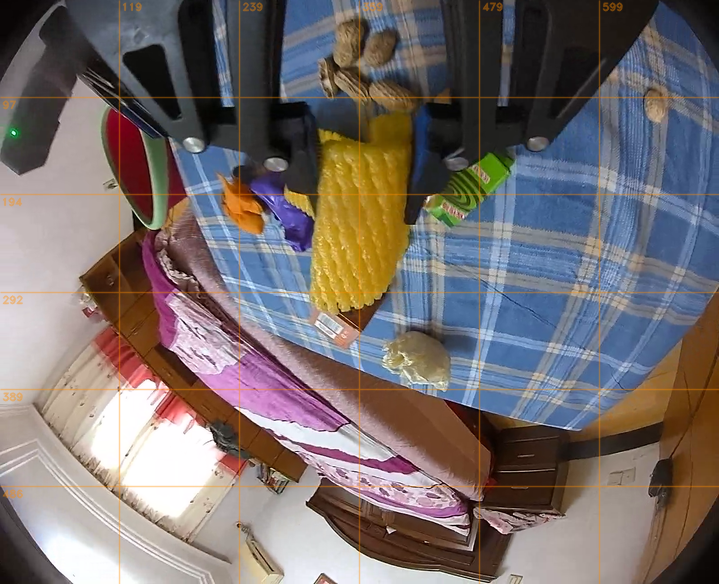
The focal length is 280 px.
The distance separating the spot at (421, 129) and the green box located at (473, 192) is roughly ten centimetres.
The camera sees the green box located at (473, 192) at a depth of fifteen centimetres.
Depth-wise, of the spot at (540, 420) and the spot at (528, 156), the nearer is the spot at (528, 156).
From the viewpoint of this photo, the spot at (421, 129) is six centimetres away.
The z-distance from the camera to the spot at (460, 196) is fifteen centimetres.
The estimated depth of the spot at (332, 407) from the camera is eighty-six centimetres.
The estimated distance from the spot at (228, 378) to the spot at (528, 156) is one hundred thirty-six centimetres.
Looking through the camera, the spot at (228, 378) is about one hundred fifteen centimetres away.
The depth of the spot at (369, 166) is seven centimetres.
